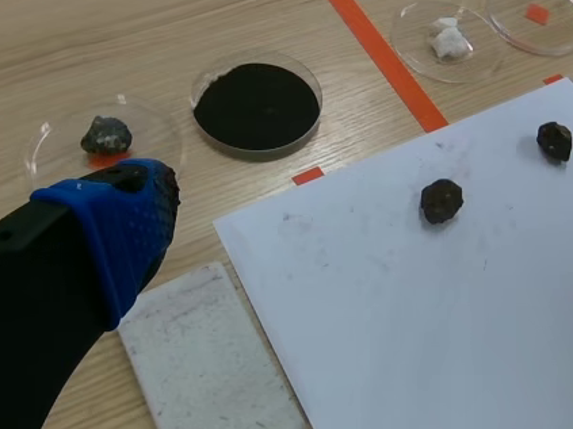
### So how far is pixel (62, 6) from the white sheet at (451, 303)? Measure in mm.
Looks like 352 millimetres.

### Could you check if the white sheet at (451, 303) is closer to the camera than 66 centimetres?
yes

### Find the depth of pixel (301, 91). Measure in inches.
The depth is 14.7 inches.

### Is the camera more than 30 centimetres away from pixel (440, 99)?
yes

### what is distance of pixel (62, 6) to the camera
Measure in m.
It's 0.410 metres away.

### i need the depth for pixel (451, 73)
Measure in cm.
I'd say 39.1 centimetres.

